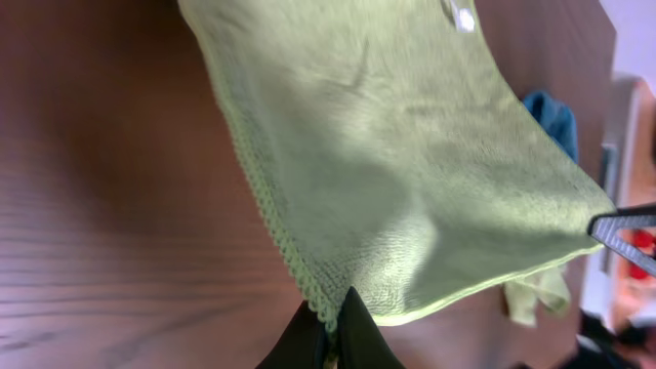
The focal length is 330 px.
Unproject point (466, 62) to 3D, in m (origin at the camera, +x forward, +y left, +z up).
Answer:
(0.368, -0.151, 0.137)

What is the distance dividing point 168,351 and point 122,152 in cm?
12.7

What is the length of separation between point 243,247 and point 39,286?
0.362ft

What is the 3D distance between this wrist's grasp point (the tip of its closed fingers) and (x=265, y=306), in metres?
0.174

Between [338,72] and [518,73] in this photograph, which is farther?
[518,73]

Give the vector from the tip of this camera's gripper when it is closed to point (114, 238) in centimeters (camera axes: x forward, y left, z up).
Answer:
(9.1, 12.1, 0.4)

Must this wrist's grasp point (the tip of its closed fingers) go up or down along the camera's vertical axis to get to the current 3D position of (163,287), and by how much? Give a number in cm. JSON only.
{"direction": "down", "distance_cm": 3.0}

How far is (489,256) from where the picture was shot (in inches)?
10.00

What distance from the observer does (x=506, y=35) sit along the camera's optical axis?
1.476 feet

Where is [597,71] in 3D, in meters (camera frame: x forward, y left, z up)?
(0.719, -0.582, 0.249)

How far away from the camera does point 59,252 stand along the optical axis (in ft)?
0.563

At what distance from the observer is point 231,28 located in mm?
208

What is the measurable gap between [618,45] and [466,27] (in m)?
0.733

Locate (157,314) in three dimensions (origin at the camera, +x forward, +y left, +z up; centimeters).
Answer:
(20.4, 10.7, -7.9)

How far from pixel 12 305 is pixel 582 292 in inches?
40.11

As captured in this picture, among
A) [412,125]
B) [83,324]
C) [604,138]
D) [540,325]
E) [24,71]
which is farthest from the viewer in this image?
[604,138]

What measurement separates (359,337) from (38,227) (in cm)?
18.4

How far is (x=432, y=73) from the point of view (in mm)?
337

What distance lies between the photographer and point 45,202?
0.547ft

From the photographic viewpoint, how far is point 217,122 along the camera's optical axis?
0.713 ft

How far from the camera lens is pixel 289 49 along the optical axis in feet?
0.778

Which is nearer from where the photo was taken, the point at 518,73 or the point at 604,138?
the point at 518,73

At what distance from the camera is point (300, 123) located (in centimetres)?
23.3

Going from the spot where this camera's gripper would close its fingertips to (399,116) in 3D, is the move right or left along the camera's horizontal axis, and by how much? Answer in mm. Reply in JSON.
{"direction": "right", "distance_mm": 63}

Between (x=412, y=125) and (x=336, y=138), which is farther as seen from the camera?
(x=412, y=125)

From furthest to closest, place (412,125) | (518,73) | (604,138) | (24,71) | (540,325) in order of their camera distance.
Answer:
(604,138) > (540,325) > (518,73) > (412,125) > (24,71)

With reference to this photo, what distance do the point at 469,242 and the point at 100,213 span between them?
24.7 centimetres
